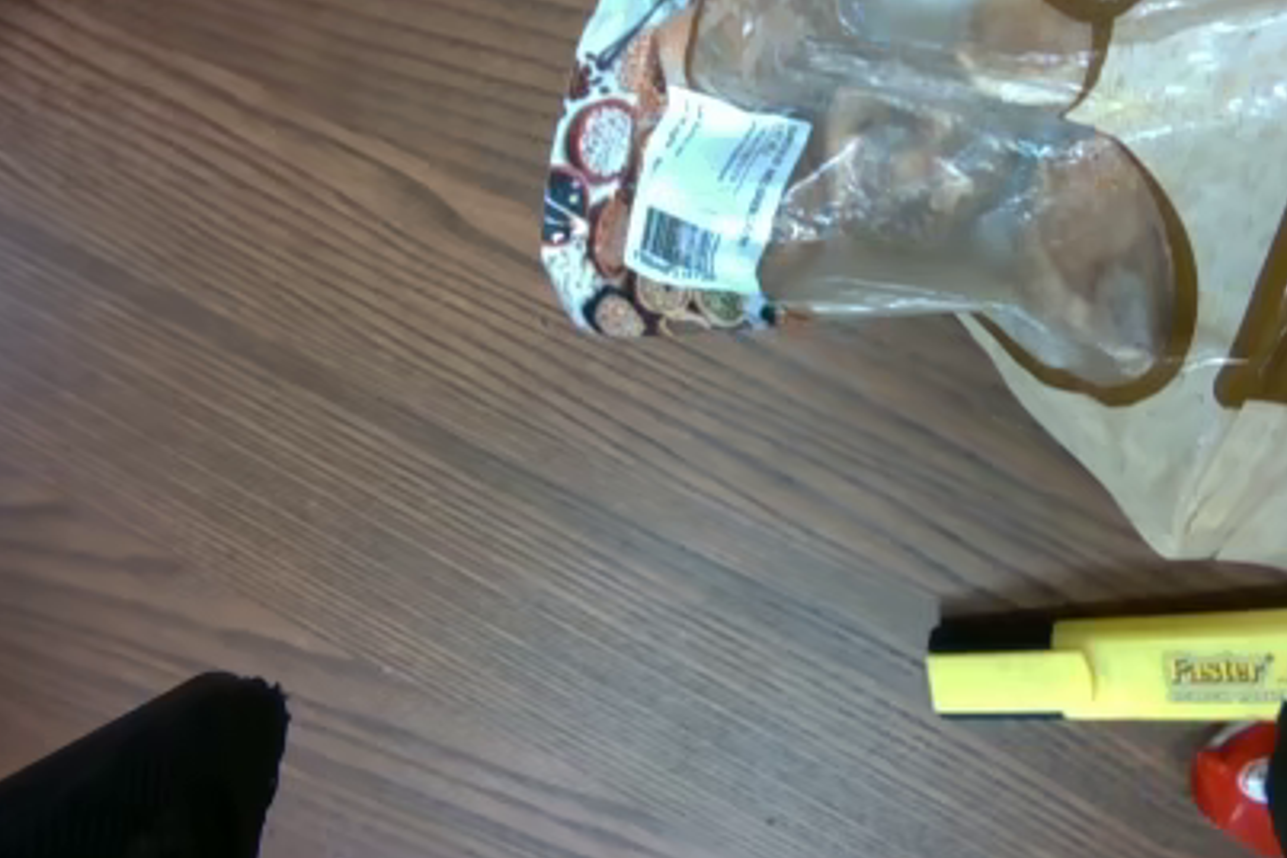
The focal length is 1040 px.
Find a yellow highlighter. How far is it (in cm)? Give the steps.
Pixel: (1218, 664)
Edge pixels: (1179, 616), (1182, 718)
Span in pixels = √((1182 - 1179)² + (718 - 616)²) = 102 px
True span ≈ 2.5 cm
Distance = focal length · true span / span in pixels = 1040 · 2.5 / 102 = 25.5 cm
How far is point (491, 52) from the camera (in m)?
0.281
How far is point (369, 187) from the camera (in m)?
0.299
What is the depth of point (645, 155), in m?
0.249
